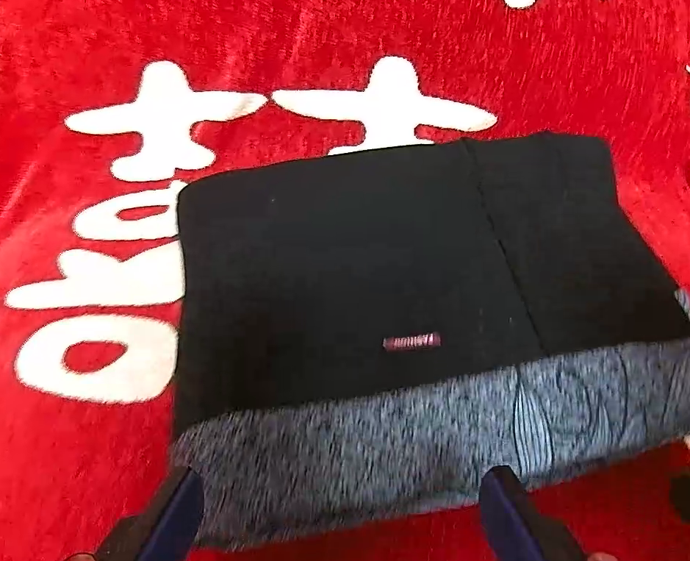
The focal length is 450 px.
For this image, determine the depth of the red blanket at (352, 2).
About 302 mm
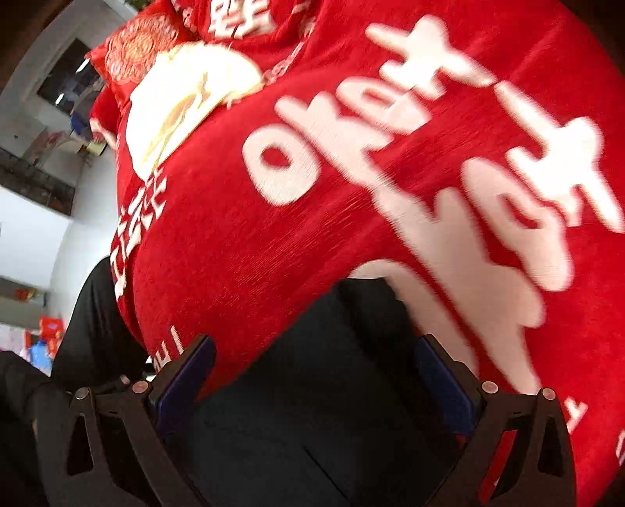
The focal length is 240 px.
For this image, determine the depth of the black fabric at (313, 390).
About 124 mm
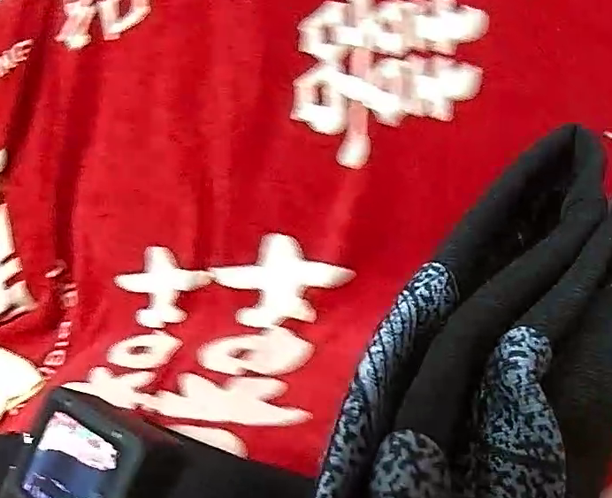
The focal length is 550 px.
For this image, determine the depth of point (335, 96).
About 550 mm
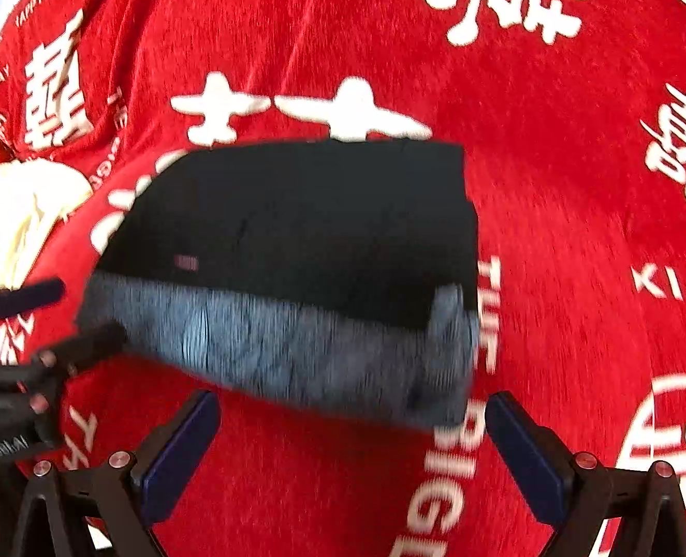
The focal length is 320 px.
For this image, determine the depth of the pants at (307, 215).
About 192 mm
